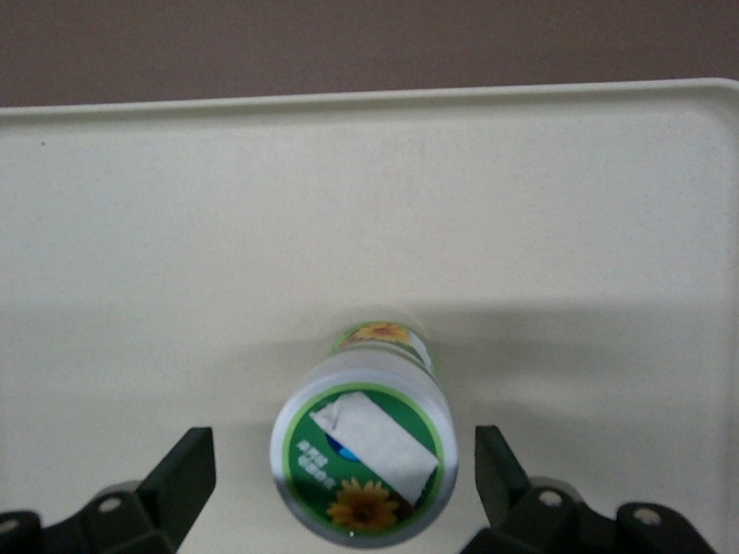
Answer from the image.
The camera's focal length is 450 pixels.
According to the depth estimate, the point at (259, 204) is 20.9 centimeters from the camera.
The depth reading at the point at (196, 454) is 12.7 centimeters.
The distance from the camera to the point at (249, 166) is 20.8 centimeters.
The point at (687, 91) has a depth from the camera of 18.8 centimeters.
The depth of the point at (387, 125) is 20.2 centimeters.
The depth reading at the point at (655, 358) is 20.1 centimeters.
